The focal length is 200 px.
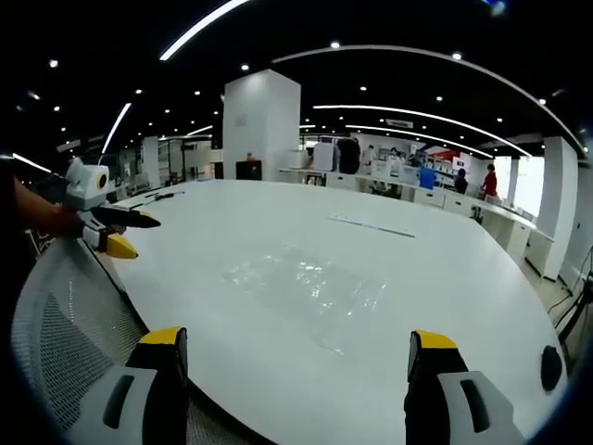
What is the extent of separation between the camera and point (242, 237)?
19.23 inches

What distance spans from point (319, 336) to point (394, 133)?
6.312 metres

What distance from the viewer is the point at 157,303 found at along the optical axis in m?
0.245

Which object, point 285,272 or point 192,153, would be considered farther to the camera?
point 192,153

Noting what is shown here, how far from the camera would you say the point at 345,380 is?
161 mm

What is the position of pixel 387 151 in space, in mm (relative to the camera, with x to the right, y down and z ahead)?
(2714, -2637, 4961)

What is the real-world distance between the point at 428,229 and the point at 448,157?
6.607 metres

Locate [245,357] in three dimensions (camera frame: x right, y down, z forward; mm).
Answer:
(-57, 131, 187)

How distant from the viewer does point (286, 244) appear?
1.505 ft

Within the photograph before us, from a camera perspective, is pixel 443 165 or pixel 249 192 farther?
pixel 443 165

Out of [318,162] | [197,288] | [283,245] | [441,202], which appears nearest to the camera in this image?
[197,288]

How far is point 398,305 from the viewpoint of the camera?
26.4 cm

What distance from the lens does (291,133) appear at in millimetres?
2742

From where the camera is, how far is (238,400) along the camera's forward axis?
0.137 meters

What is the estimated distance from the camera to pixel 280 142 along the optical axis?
8.516 ft

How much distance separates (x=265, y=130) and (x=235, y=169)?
75.1 centimetres

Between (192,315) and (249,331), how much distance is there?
9.0 centimetres

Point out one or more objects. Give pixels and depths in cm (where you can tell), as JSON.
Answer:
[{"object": "mesh chair", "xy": [65, 343]}, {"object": "bag", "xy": [306, 292], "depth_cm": 30.0}]
